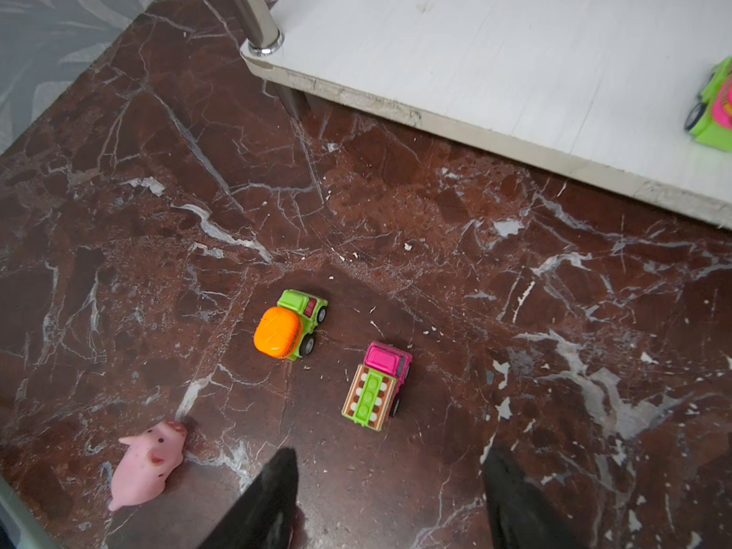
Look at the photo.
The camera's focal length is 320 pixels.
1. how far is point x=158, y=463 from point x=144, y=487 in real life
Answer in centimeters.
about 1.5 centimeters
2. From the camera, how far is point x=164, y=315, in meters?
about 0.278 meters
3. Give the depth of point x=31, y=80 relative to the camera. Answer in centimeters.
about 46.2 centimeters
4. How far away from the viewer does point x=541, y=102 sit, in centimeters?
about 19.8 centimeters
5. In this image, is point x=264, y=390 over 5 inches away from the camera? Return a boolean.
true
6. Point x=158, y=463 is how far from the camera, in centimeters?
about 21.0 centimeters
